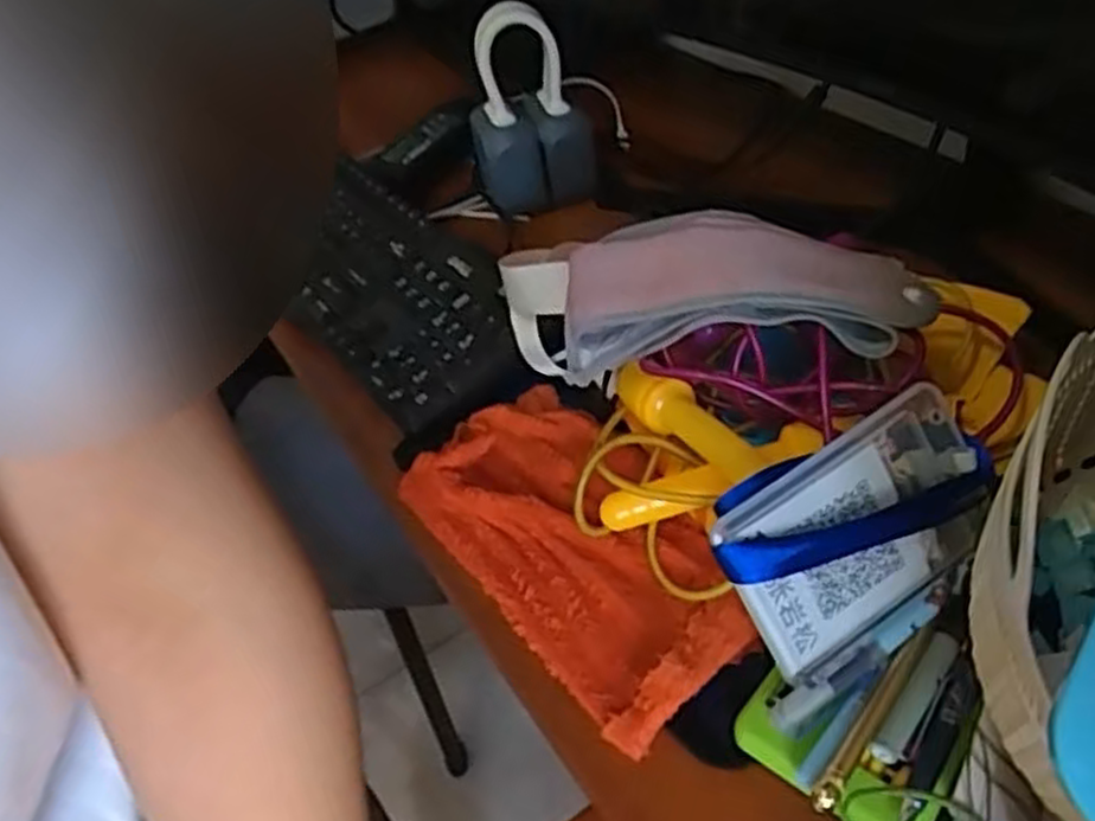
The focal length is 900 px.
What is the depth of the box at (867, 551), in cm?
40.9
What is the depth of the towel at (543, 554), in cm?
50.5
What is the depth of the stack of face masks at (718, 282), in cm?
51.9
